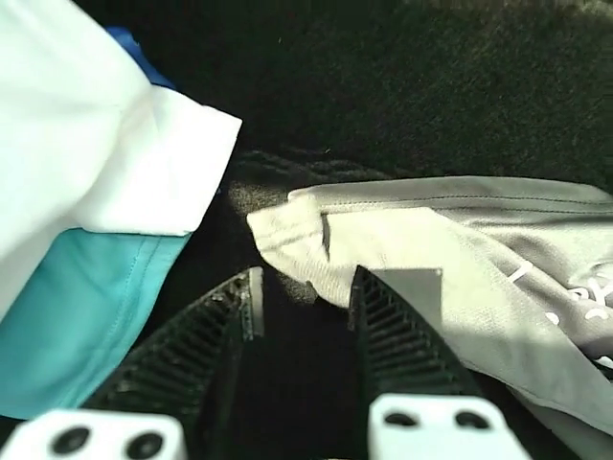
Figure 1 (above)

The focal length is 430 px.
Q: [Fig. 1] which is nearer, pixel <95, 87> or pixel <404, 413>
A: pixel <404, 413>
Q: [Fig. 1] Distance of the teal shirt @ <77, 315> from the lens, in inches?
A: 8.2 inches
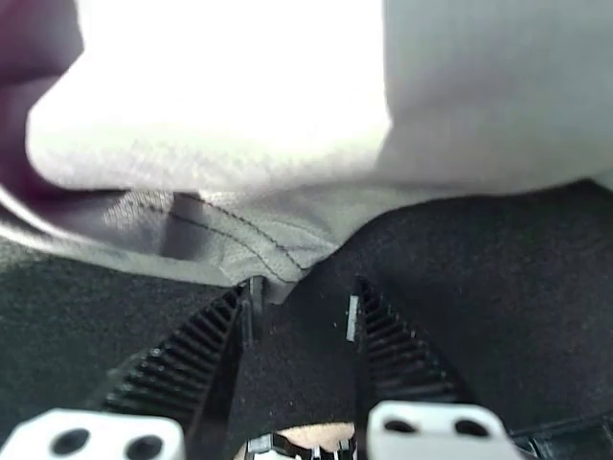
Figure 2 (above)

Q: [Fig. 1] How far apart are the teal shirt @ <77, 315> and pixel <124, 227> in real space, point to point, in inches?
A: 2.0 inches
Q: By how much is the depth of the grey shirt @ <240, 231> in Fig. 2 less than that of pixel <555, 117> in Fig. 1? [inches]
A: 2.9 inches
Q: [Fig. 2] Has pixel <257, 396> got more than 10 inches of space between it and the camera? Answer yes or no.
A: no
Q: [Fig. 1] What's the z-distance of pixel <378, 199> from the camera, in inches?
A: 8.3 inches
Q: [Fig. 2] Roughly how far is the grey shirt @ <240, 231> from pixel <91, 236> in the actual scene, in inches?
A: 1.6 inches
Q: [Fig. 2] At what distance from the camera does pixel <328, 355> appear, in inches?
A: 6.5 inches
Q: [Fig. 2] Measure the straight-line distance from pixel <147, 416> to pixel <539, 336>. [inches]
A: 5.7 inches
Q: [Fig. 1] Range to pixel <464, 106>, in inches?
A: 8.0 inches
